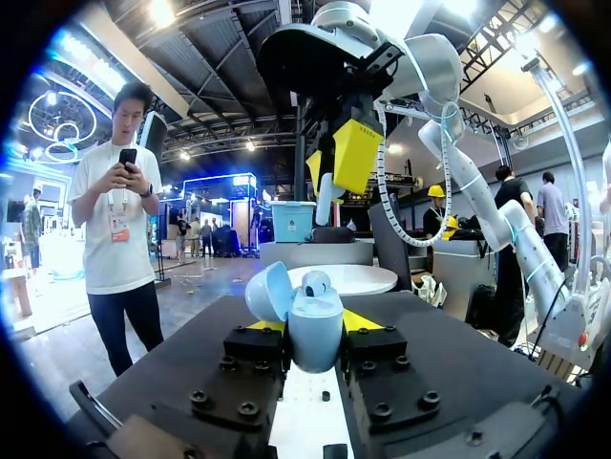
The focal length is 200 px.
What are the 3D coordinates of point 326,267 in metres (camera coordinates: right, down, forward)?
(0.081, 0.219, 1.319)

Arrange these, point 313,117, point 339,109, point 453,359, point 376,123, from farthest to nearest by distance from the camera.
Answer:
point 453,359
point 313,117
point 339,109
point 376,123

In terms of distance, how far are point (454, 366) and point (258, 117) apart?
6.90 metres

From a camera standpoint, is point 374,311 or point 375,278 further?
point 375,278

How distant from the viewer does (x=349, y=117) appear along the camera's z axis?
0.10 m

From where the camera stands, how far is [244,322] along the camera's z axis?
0.44 metres

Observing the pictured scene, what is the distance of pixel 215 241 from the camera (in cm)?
581.7

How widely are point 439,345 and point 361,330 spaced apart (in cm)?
34.3

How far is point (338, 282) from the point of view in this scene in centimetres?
95.1

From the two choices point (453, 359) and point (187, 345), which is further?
point (187, 345)

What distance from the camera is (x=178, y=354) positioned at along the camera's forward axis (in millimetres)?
256

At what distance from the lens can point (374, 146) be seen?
0.11 metres

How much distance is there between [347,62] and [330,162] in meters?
0.09

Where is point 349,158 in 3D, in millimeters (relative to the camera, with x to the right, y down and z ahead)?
(20, -43, 108)

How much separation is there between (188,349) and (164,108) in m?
4.44

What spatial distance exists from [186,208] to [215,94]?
392.7 cm

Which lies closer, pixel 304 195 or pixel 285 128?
pixel 304 195

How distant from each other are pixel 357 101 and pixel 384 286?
860mm

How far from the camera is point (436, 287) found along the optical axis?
1258 millimetres

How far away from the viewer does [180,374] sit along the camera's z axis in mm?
205

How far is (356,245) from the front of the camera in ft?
4.85

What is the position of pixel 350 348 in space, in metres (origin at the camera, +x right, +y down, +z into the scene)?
(0.016, 0.050, 0.077)

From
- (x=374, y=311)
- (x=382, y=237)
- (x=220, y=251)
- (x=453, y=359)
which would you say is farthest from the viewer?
(x=220, y=251)
